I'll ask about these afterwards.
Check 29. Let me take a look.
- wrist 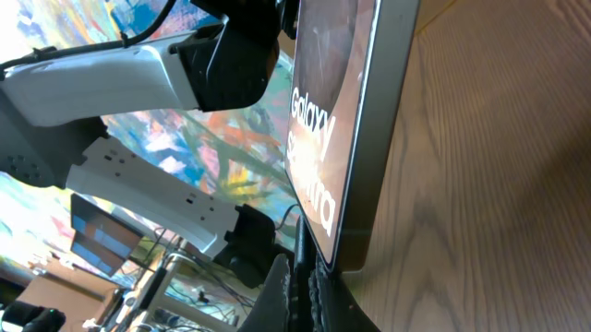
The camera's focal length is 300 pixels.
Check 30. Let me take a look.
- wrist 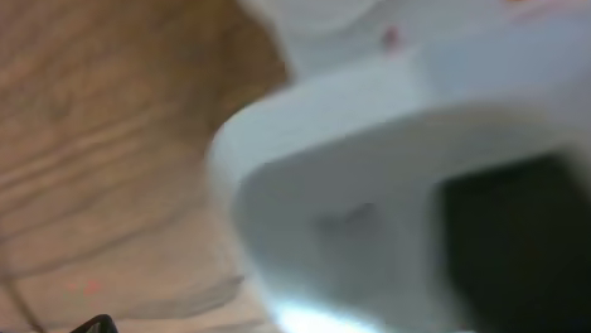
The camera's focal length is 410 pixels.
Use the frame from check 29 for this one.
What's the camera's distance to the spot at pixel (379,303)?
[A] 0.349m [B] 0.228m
A
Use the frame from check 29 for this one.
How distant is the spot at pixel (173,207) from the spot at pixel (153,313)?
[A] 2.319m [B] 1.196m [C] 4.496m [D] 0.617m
B
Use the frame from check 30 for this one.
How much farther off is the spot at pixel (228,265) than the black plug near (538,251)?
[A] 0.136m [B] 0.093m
B
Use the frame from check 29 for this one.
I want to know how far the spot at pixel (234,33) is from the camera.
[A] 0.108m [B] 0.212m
B
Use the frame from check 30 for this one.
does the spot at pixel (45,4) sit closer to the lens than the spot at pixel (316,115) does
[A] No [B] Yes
A
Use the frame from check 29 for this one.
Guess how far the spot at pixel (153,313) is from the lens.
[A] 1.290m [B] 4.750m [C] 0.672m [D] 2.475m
A
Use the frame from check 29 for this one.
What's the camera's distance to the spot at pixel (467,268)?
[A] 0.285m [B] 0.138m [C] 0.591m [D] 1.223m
A
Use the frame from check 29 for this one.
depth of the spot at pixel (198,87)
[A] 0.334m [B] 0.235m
B
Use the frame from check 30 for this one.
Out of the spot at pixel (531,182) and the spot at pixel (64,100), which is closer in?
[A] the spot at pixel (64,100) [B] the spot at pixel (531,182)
B
